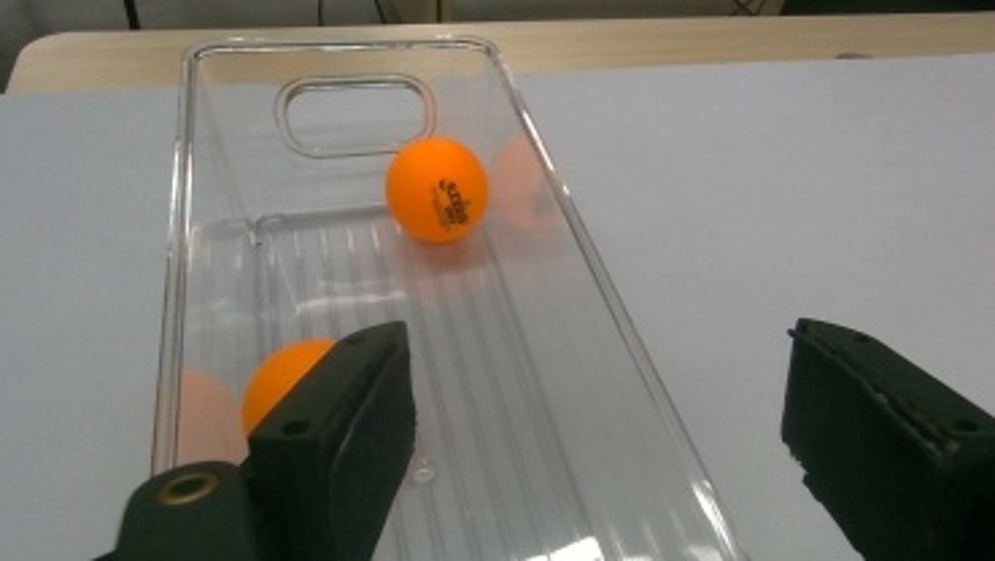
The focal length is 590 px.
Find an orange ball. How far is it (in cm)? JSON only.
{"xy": [435, 173], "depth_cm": 21.1}
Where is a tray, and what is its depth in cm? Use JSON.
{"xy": [556, 546], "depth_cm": 17.5}
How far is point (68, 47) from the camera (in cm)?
32.8
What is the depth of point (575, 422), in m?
0.199
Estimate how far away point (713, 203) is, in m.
0.282
